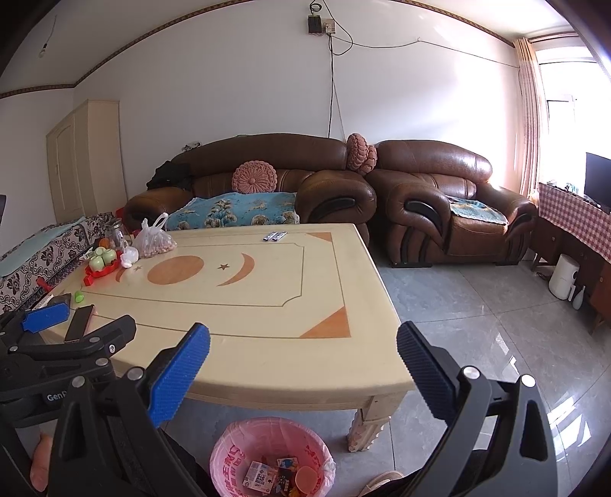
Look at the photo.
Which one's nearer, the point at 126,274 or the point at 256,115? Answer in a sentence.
That would be the point at 126,274.

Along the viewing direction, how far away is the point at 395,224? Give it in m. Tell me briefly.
1.41m, roughly.

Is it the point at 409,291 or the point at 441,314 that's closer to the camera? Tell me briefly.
Should be the point at 441,314.

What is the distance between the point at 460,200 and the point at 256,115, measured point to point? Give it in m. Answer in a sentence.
That's roughly 2.00m.

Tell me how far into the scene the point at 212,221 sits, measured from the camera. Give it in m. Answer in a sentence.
Its depth is about 1.42m.

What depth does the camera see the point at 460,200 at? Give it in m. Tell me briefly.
Roughly 1.60m.

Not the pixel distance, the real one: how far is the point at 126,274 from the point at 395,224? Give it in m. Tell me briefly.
About 1.46m, straight-line.

